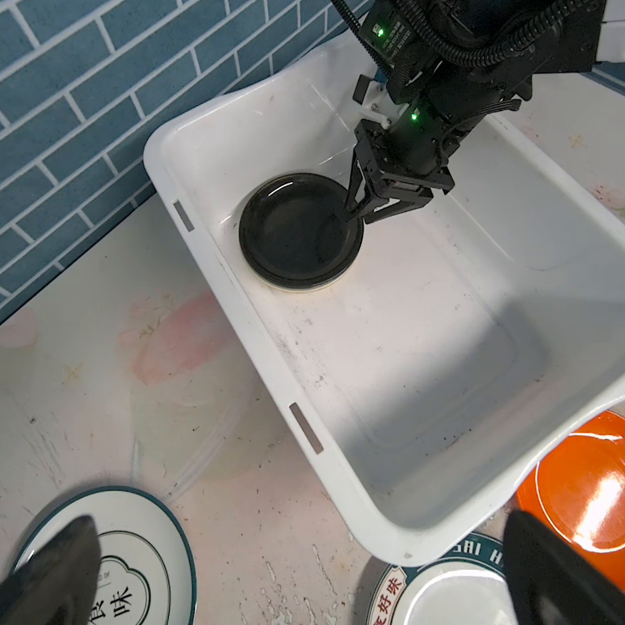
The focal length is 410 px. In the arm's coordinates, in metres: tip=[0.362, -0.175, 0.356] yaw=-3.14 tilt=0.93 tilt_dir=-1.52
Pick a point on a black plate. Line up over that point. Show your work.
Black plate: at (299, 237)
Spot straight below the gripper: (313, 521)
Gap right in the image ≈ -0.010 m
Gap up in the image ≈ 0.283 m
Image right, in the arm's axes = (cos(yaw), sin(yaw)) = (cos(-3.14), sin(-3.14)) = (-1.000, -0.002)
Image up, in the arm's axes = (-sin(yaw), cos(yaw)) = (0.002, -1.000)
Move = gap right × image right + gap up × image up = -0.010 × (-1.000, -0.002) + 0.283 × (0.002, -1.000) = (0.011, -0.283) m
New position = tip + move = (0.362, -0.175) + (0.011, -0.283) = (0.373, -0.458) m
Length of the move = √(0.011² + (-0.283)²) = 0.283 m
Lined up before the move (within 0.02 m)? 0.283 ≥ 0.02, so no
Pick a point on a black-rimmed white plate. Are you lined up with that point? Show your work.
Black-rimmed white plate: at (145, 594)
Spot straight below the gripper: (313, 521)
Gap right in the image ≈ -0.157 m
Gap up in the image ≈ -0.055 m
Image right, in the arm's axes = (cos(yaw), sin(yaw)) = (cos(-3.14), sin(-3.14)) = (-1.000, -0.002)
Image up, in the arm's axes = (-sin(yaw), cos(yaw)) = (0.002, -1.000)
Move = gap right × image right + gap up × image up = -0.157 × (-1.000, -0.002) + (-0.055) × (0.002, -1.000) = (0.157, 0.055) m
New position = tip + move = (0.362, -0.175) + (0.157, 0.055) = (0.519, -0.120) m
Length of the move = √(0.157² + 0.055²) = 0.166 m
Lined up (within 0.02 m)? 0.166 ≥ 0.02, so no
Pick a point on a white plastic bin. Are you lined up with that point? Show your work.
White plastic bin: at (503, 314)
Spot straight below the gripper: (313, 521)
Gap right in the image ≈ 0.221 m
Gap up in the image ≈ 0.193 m
Image right, in the arm's axes = (cos(yaw), sin(yaw)) = (cos(-3.14), sin(-3.14)) = (-1.000, -0.002)
Image up, in the arm's axes = (-sin(yaw), cos(yaw)) = (0.002, -1.000)
Move = gap right × image right + gap up × image up = 0.221 × (-1.000, -0.002) + 0.193 × (0.002, -1.000) = (-0.221, -0.193) m
New position = tip + move = (0.362, -0.175) + (-0.221, -0.193) = (0.141, -0.368) m
Length of the move = √((-0.221)² + (-0.193)²) = 0.293 m
Lined up (within 0.02 m)? 0.293 ≥ 0.02, so no
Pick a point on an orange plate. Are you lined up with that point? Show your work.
Orange plate: at (605, 492)
Spot straight below the gripper: (313, 521)
Gap right in the image ≈ 0.283 m
Gap up in the image ≈ 0.022 m
Image right, in the arm's axes = (cos(yaw), sin(yaw)) = (cos(-3.14), sin(-3.14)) = (-1.000, -0.002)
Image up, in the arm's axes = (-sin(yaw), cos(yaw)) = (0.002, -1.000)
Move = gap right × image right + gap up × image up = 0.283 × (-1.000, -0.002) + 0.022 × (0.002, -1.000) = (-0.283, -0.023) m
New position = tip + move = (0.362, -0.175) + (-0.283, -0.023) = (0.079, -0.198) m
Length of the move = √((-0.283)² + (-0.023)²) = 0.284 m
Lined up (within 0.02 m)? 0.284 ≥ 0.02, so no
